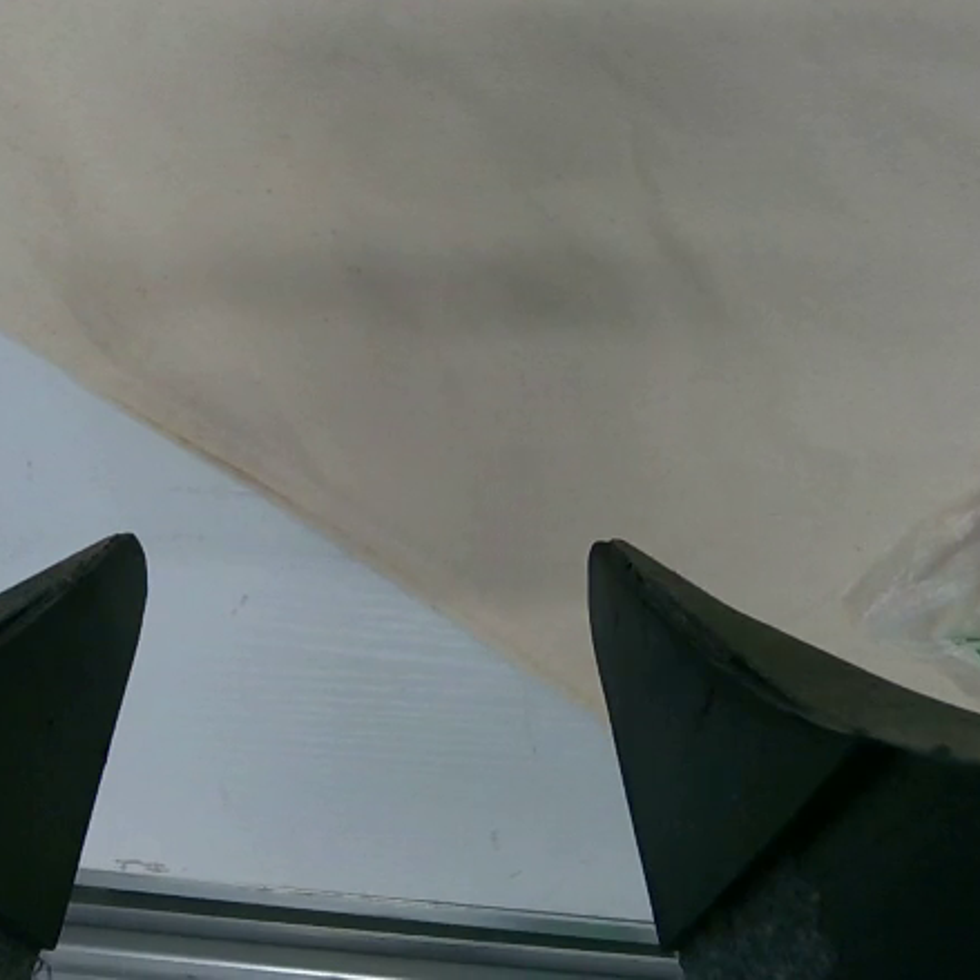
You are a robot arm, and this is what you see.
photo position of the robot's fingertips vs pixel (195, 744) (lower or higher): higher
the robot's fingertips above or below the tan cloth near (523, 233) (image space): below
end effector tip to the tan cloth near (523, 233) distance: 4 in
